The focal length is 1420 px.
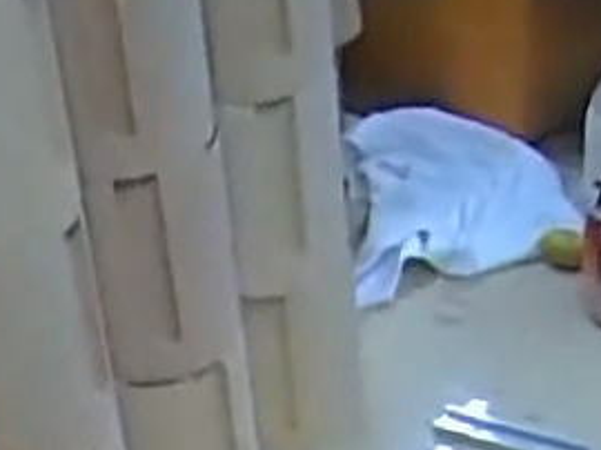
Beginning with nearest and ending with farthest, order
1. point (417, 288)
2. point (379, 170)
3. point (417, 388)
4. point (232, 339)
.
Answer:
1. point (232, 339)
2. point (417, 388)
3. point (417, 288)
4. point (379, 170)

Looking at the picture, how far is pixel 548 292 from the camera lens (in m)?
0.842

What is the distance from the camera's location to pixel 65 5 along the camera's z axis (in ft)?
1.724

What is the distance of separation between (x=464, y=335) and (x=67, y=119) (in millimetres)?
339

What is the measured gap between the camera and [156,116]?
566 mm

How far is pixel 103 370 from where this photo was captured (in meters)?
0.574

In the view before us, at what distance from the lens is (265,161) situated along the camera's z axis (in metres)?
0.617

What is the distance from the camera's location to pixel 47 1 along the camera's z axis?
52.0 centimetres

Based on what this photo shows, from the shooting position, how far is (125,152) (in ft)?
1.851

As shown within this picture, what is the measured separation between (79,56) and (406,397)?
287 millimetres

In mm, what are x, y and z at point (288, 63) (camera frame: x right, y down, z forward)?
(-5, -69, 620)

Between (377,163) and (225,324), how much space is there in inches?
12.97

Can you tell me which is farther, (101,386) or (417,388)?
(417,388)

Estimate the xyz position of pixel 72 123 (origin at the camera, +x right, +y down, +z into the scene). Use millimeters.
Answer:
(-87, -39, 545)

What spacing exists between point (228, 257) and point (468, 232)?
0.288m

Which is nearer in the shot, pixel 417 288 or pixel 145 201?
pixel 145 201

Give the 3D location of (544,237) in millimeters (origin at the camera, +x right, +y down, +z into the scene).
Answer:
(147, 8, 876)

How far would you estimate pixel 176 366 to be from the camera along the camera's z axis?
2.017 feet

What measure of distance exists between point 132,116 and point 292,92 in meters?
0.095

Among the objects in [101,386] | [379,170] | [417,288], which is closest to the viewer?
[101,386]

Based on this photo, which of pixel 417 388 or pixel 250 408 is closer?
pixel 250 408

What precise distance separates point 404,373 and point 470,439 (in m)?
0.052

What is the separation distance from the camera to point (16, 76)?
0.509 metres
